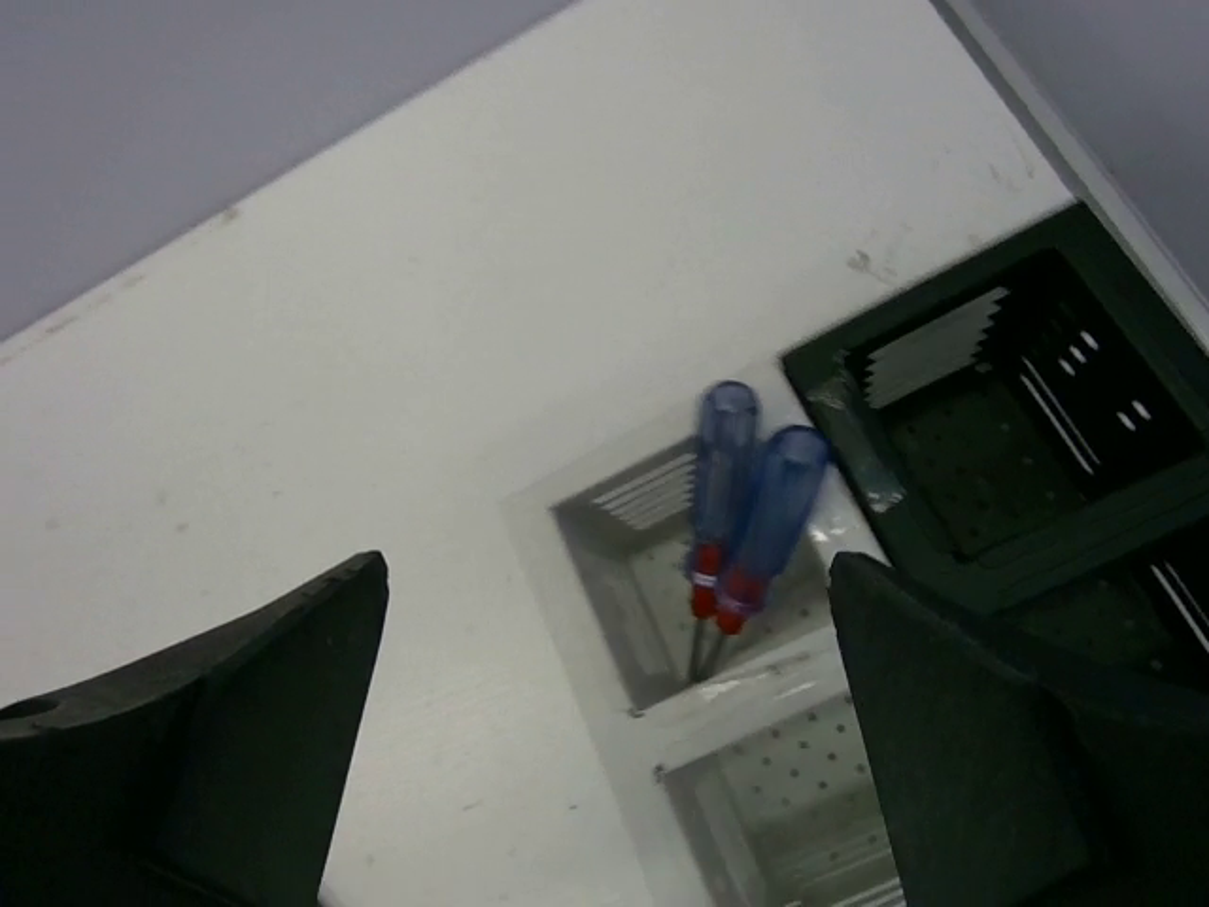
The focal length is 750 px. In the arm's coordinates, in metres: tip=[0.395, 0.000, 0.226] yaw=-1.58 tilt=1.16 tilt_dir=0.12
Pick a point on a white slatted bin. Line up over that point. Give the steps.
White slatted bin: at (567, 520)
Spot straight below the gripper: (712, 625)
Gap right in the image ≈ -0.045 m
Gap up in the image ≈ 0.036 m
Image right, in the arm's axes = (cos(yaw), sin(yaw)) = (cos(-1.58), sin(-1.58)) = (-0.009, -1.000)
Image up, in the arm's axes = (-sin(yaw), cos(yaw)) = (1.000, -0.009)
Move = gap right · image right + gap up · image up = -0.045 · (-0.009, -1.000) + 0.036 · (1.000, -0.009) = (0.036, 0.045) m
Target = tip + move = (0.395, 0.000) + (0.036, 0.045) = (0.431, 0.045) m
Length of the move = √(0.036² + 0.045²) = 0.058 m
Lined up before the move (within 0.02 m)? 0.058 ≥ 0.02, so no
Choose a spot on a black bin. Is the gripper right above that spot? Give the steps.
Black bin: at (1002, 435)
Spot straight below the gripper: (712, 625)
Gap right in the image ≈ 0.118 m
Gap up in the image ≈ 0.079 m
Image right, in the arm's axes = (cos(yaw), sin(yaw)) = (cos(-1.58), sin(-1.58)) = (-0.009, -1.000)
Image up, in the arm's axes = (-sin(yaw), cos(yaw)) = (1.000, -0.009)
Move = gap right · image right + gap up · image up = 0.118 · (-0.009, -1.000) + 0.079 · (1.000, -0.009) = (0.078, -0.119) m
Target = tip + move = (0.395, 0.000) + (0.078, -0.119) = (0.473, -0.119) m
Length of the move = √(0.078² + (-0.119)²) = 0.142 m
Lined up (within 0.02 m)? 0.142 ≥ 0.02, so no
